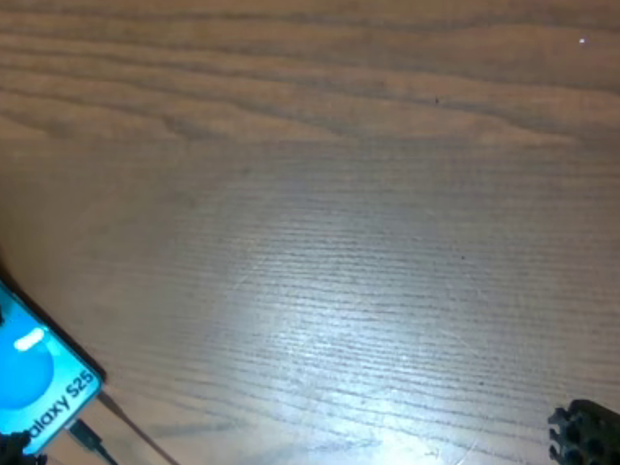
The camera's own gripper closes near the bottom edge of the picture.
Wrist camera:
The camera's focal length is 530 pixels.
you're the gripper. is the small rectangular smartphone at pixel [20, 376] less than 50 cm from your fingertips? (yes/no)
yes
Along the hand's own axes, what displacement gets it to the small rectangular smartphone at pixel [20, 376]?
17.1 cm left, 14.1 cm down, 21.8 cm forward
